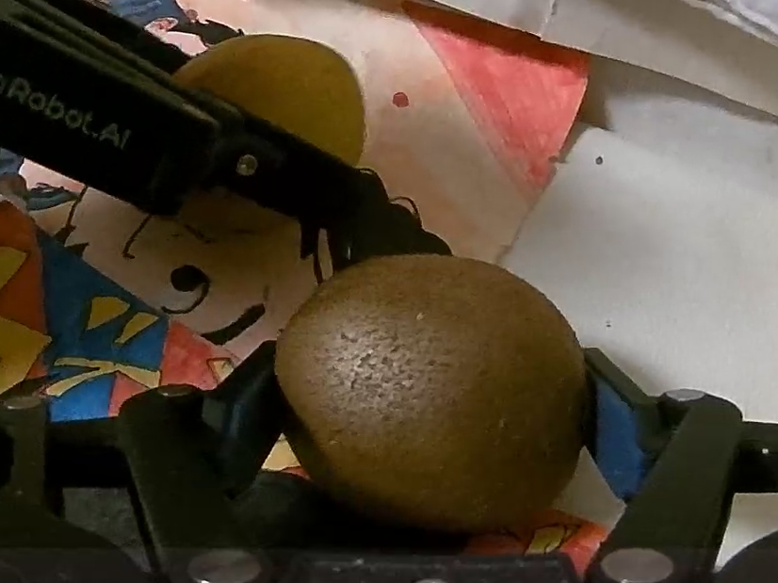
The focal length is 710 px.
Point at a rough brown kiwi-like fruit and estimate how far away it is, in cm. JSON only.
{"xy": [431, 380], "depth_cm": 11.1}
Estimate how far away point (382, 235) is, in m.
0.20
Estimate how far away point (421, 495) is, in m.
0.11
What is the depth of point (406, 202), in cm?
21.7
